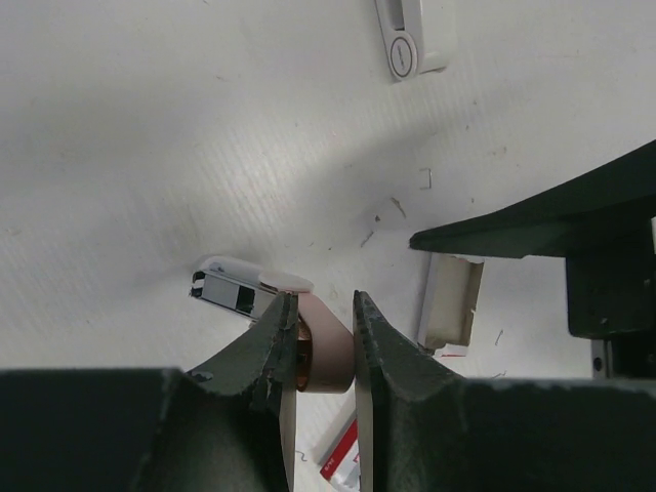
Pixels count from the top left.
pixel (359, 38) range from camera = 22.6 centimetres
pixel (199, 311) camera depth = 21.8 centimetres
depth to pixel (144, 265) = 20.4 centimetres
pixel (501, 358) / pixel (199, 311) distance = 22.4 centimetres
pixel (301, 76) z-depth = 21.8 centimetres
distance camera to pixel (501, 358) = 30.3 centimetres
